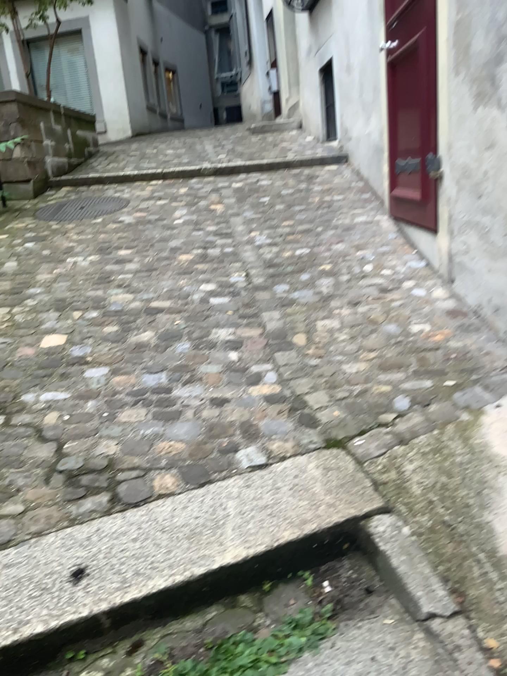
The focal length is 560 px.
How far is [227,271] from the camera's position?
3.14 m

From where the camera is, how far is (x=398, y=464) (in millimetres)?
1654

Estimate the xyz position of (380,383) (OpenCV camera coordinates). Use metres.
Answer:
(0.46, 0.19, 2.03)

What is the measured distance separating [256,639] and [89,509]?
564 mm

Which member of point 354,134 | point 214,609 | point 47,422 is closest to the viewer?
point 214,609

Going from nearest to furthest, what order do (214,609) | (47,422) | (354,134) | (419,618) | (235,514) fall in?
(419,618), (214,609), (235,514), (47,422), (354,134)

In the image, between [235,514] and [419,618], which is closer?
[419,618]

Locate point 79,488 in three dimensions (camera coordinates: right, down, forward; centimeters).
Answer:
(-50, 45, 161)

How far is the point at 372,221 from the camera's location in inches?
146

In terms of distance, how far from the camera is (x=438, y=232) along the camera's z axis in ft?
8.07

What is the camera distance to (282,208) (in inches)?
167

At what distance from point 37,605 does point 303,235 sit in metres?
2.80

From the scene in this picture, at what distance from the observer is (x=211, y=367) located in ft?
7.39

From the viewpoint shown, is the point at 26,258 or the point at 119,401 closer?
the point at 119,401

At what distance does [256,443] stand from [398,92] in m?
2.09

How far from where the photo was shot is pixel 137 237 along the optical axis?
381 centimetres

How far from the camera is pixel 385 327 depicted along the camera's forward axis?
7.79 feet

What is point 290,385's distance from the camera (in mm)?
2100

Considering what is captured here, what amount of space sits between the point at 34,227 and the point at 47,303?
1.60 m

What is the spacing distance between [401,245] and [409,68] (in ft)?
3.05

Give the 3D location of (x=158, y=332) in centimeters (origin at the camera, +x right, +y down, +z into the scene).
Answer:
(-42, 1, 252)

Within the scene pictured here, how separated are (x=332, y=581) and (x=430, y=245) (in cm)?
170

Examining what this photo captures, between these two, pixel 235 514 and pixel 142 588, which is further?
pixel 235 514
